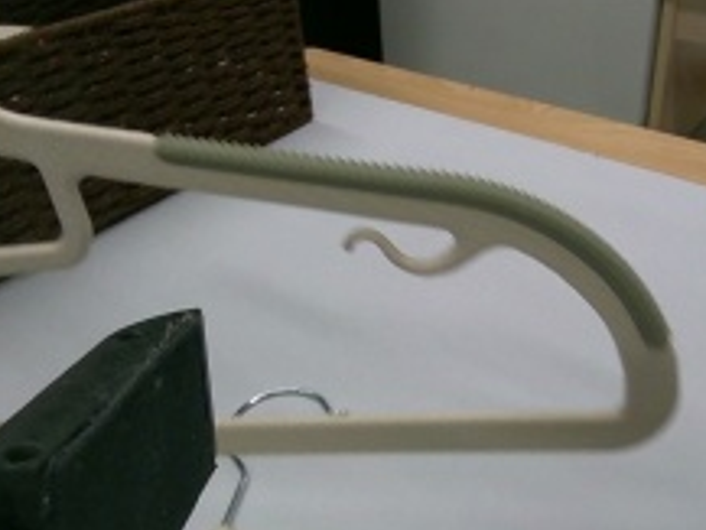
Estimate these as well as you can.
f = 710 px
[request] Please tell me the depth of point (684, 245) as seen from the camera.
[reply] approx. 38.1 centimeters
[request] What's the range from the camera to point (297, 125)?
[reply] approx. 55.6 centimeters
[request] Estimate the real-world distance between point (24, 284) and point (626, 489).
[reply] approx. 34.9 centimeters
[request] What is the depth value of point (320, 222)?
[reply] approx. 44.9 centimeters
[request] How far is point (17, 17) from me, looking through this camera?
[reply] approx. 64.7 centimeters
